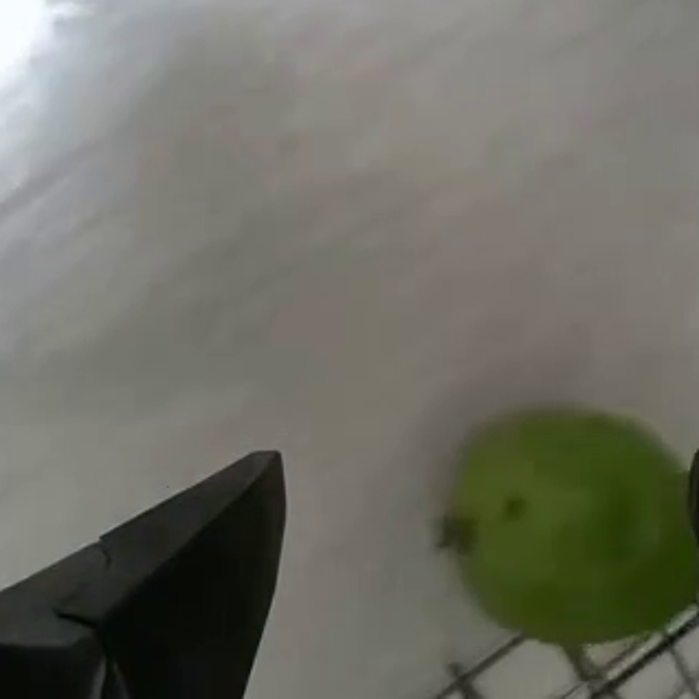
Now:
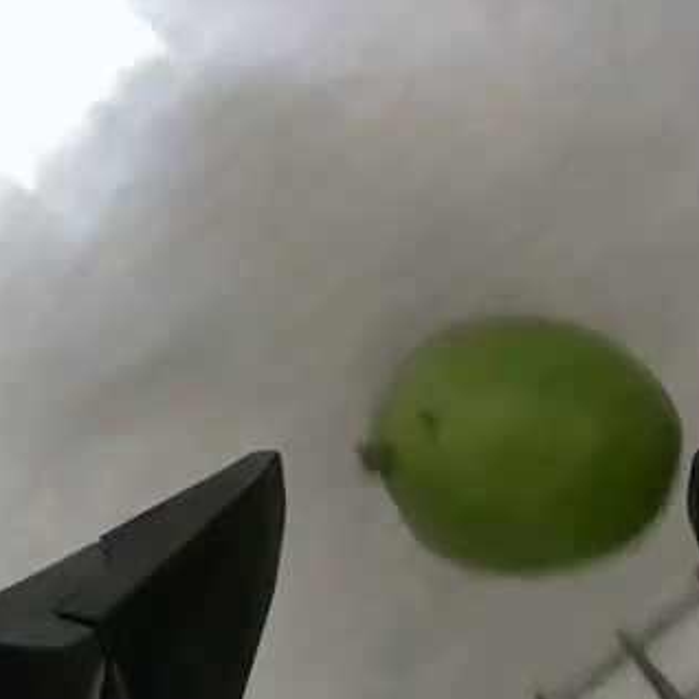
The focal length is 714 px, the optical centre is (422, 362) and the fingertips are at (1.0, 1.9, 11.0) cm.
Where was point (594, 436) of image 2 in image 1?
[659, 527]
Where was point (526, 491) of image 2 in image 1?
[592, 572]
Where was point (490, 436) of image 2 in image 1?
[564, 523]
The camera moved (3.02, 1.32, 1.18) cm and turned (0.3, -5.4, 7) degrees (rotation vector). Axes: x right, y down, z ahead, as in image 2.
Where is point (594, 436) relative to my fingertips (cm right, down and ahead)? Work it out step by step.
In image 1: (659, 527)
Lens distortion: small
Corrected for the turn = (659, 527) rotated by (-0.3, 5.4, -7) degrees = (756, 502)
Shift in x = 756 - 594 = 162 px
Pixels from centre = 756 - 422 = 334 px
Depth = (focal length * move right - pixels from centre * move ahead) / shift = (714 * 3.02 - 334 * 1.18) / 162 = (2156.28 - 394.12) / 162 = 1762.16 / 162 = 10.9 cm
Right of the camera = (x - centre x) * depth / focal length = (594 - 422) * 10.9 / 714 = 2.6 cm
Down from the camera = (y - centre y) * depth / focal length = (436 - 362) * 10.9 / 714 = 1.1 cm
Offset = (right, down, depth) - fingertips = (2.6, 1.1, 10.9) - (1.0, 1.9, 11.0) = (1.6, -0.8, -0.1) cm
Is that point where the fingertips would close? yes
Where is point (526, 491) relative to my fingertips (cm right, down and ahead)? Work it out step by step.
In image 1: (592, 572)
Lens distortion: small
Corrected for the turn = (592, 572) rotated by (-0.3, 5.4, -7) degrees = (691, 555)
Shift in x = 691 - 526 = 165 px
Pixels from centre = 691 - 422 = 269 px
Depth = (focal length * move right - pixels from centre * move ahead) / shift = (714 * 3.02 - 269 * 1.18) / 165 = (2156.28 - 317.42) / 165 = 1838.86 / 165 = 11.1 cm
Right of the camera = (x - centre x) * depth / focal length = (526 - 422) * 11.1 / 714 = 1.6 cm
Down from the camera = (y - centre y) * depth / focal length = (491 - 362) * 11.1 / 714 = 2.0 cm
Offset = (right, down, depth) - fingertips = (1.6, 2.0, 11.1) - (1.0, 1.9, 11.0) = (0.6, 0.1, 0.1) cm
Is that point where the fingertips would close? yes
